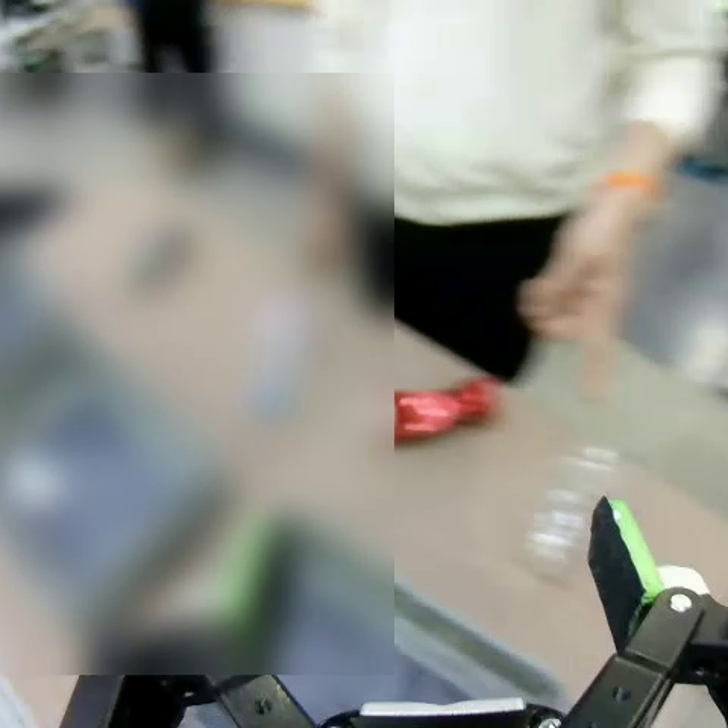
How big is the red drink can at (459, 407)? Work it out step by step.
Physical size: about 10.4 cm
Edge pixels: (395, 418), (497, 401)
Size in the image = sqrt((497 - 395)^2 + (418 - 401)^2) = 103 px
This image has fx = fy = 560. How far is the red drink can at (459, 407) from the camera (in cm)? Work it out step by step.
Distance from the camera = focal length * physical size / size in the image = 560 * 10.4 / 103 = 56.5 cm
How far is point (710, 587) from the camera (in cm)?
47.7
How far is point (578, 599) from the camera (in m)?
0.472
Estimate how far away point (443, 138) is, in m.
0.597
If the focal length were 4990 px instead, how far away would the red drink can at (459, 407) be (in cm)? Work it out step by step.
Distance from the camera = focal length * physical size / size in the image = 4990 * 10.4 / 103 = 503.8 cm
